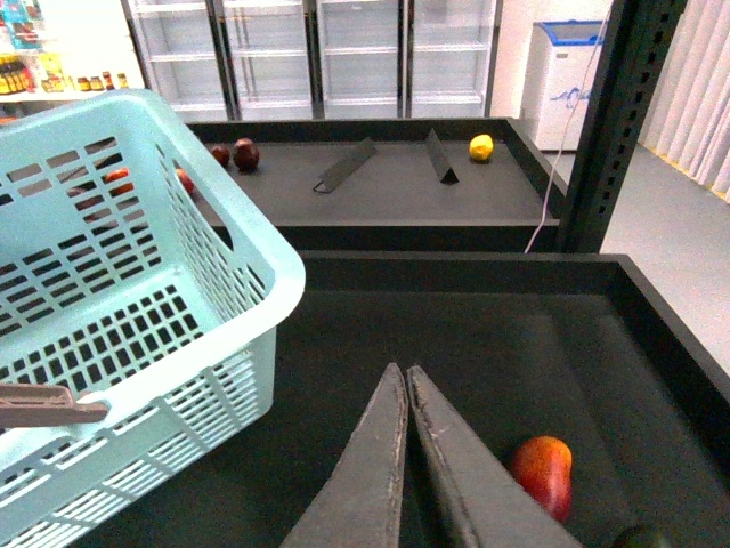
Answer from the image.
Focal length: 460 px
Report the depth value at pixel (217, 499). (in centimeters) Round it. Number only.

50

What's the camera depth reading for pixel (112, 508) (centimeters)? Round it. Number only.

31

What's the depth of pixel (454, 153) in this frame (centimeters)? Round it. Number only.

138

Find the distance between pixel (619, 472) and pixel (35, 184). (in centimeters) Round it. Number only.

66

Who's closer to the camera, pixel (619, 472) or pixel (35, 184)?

pixel (35, 184)

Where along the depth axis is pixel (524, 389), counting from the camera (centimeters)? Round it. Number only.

63

